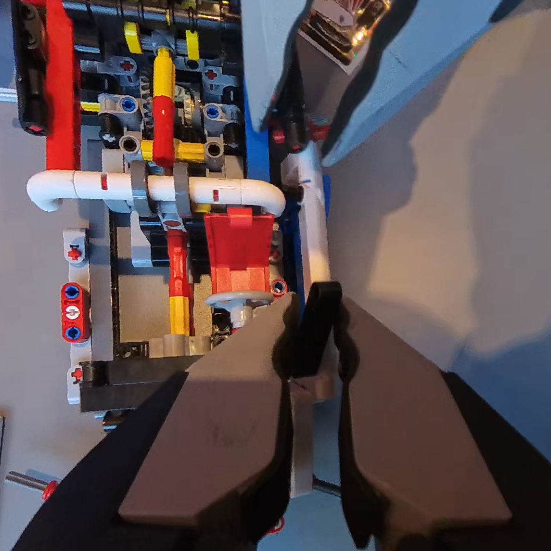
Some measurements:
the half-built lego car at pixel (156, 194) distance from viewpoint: 5.2 inches
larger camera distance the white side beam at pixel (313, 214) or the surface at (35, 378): the surface at (35, 378)
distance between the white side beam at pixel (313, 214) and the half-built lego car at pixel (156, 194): 2.1 inches
